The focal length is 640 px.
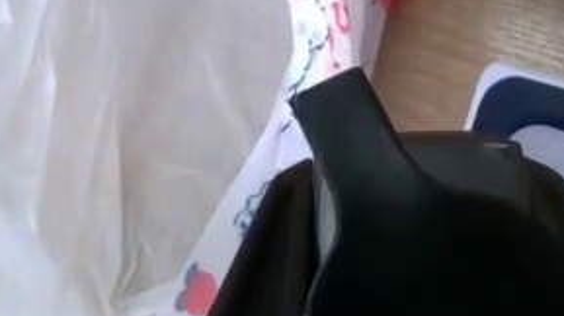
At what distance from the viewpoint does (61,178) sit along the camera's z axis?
0.371 m

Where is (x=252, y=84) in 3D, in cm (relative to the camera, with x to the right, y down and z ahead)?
(-1.5, -3.9, 35.2)

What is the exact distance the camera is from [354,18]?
23.9 cm

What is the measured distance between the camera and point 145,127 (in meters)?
0.397

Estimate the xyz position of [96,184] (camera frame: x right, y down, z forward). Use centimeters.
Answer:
(-10.7, 1.6, 38.7)

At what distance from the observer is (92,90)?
0.386m

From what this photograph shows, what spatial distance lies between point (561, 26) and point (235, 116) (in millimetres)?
176

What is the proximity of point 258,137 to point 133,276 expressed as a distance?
115 mm

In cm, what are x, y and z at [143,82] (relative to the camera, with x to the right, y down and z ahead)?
(-8.2, -4.4, 40.0)

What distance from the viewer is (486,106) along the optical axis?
0.194 metres

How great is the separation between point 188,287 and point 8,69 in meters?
0.145

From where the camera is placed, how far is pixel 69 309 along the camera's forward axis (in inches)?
14.08

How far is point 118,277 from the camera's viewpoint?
378mm

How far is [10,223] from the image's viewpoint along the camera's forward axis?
34.7 cm

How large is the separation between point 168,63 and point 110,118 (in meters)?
0.048

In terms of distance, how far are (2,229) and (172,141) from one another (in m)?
0.101

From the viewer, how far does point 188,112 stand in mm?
380

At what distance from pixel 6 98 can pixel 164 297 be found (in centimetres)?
13.2
